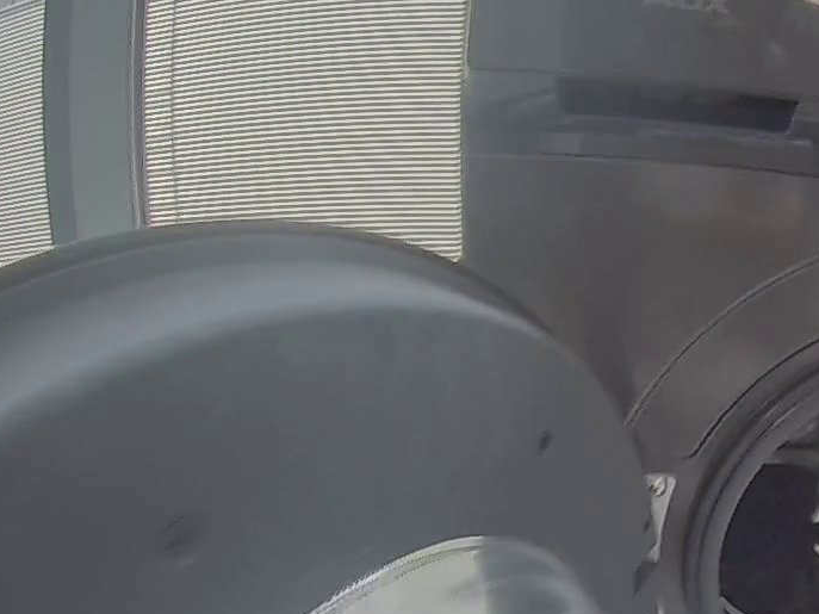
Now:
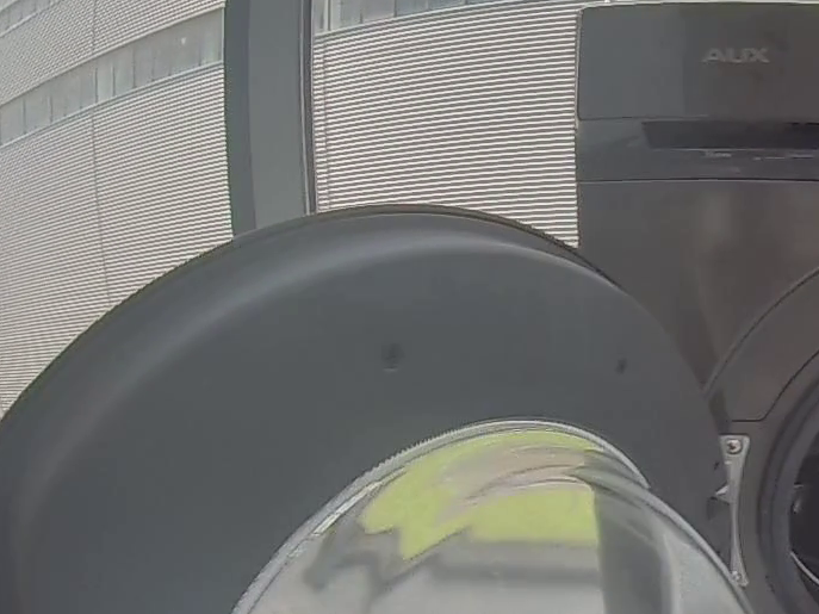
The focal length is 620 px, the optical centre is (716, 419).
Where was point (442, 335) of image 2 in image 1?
[285, 465]
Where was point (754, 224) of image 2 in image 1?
[698, 222]
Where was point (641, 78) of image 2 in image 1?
[557, 20]
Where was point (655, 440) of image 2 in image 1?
[586, 518]
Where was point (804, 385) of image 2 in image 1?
[745, 416]
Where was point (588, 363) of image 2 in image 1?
[507, 445]
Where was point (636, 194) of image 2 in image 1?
[548, 175]
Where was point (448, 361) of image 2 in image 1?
[300, 504]
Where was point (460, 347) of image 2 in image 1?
[318, 476]
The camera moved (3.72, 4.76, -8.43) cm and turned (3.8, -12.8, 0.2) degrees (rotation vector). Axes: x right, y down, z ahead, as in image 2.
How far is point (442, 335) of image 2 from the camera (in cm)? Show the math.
In image 1: (285, 465)
Lens distortion: too large to triangulate
Estimated depth ≈ 21.0 cm
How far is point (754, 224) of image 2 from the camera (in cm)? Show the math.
In image 1: (698, 222)
Lens distortion: small
Without the rotation = (698, 222) rotated by (-3.8, 12.8, -0.2) degrees = (837, 263)
Disparity in x = 837 − 754 = 83 px
Pixels from centre = 837 − 716 = 121 px
Depth = (focal length × move right − pixels from centre × move ahead) ÷ disparity = (620 × 3.72 − 121 × (-8.43)) ÷ 83 = (2306.4 − (-1020.03)) ÷ 83 = 3326.43 ÷ 83 = 40.1 cm
